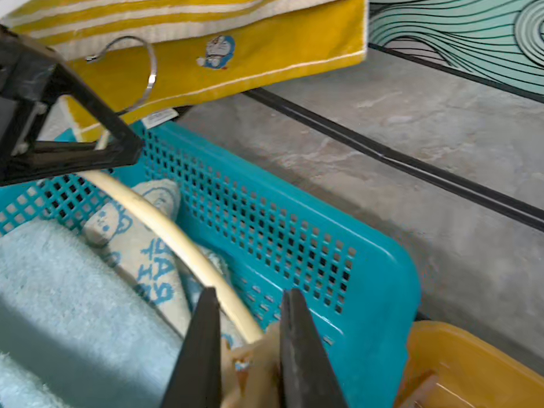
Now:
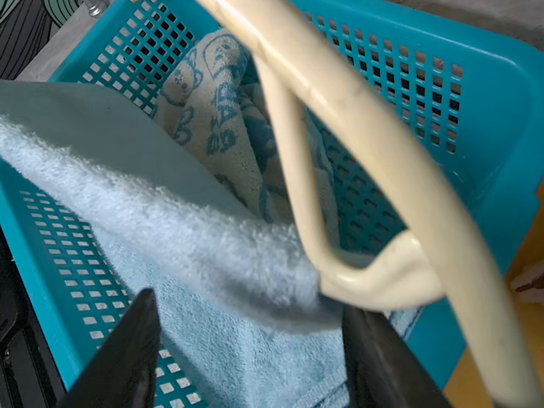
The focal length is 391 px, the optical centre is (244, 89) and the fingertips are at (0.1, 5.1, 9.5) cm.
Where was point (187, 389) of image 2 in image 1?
out of view
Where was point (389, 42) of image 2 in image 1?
[306, 222]
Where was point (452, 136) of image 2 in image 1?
[341, 300]
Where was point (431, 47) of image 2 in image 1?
[336, 232]
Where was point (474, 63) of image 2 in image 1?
[364, 249]
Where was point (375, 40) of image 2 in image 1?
[294, 219]
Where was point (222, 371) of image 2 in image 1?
out of view
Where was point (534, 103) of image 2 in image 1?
[400, 287]
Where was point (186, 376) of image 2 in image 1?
out of view
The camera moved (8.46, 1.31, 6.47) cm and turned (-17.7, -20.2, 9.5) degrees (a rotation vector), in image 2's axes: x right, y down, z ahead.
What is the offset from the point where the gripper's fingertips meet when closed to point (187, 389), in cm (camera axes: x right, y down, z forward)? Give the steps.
Match in image 1: out of view, so can't triangulate
Depth ≈ 23.9 cm
Right of the camera ≈ -3.5 cm
Down from the camera ≈ 17.1 cm
From the fingertips = (right, down, depth) - fingertips = (-3.5, 17.1, 23.9) - (0.1, 5.1, 9.5) = (-3.6, 12.0, 14.4) cm
Is that point where the fingertips would close? no
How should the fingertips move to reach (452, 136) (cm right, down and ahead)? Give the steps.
Match in image 1: (341, 300)
Lens distortion: small
With the camera's turn undone = (341, 300) rotated by (17.7, 20.2, -9.5) degrees = (515, 153)
Disparity in x = 515 - 452 = 63 px
Pixels from centre = 515 - 244 = 271 px
Depth = (focal length · move right - pixels from centre · move ahead) / disparity = (391 · 8.46 - 271 · 6.47) / 63 = (3307.86 - 1753.37) / 63 = 1554.49 / 63 = 24.7 cm
Right of the camera ≈ 13.1 cm
Down from the camera ≈ 2.8 cm
From the fingertips = (right, down, depth) - fingertips = (13.1, 2.8, 24.7) - (0.1, 5.1, 9.5) = (13.0, -2.3, 15.2) cm
Is that point where the fingertips would close? no
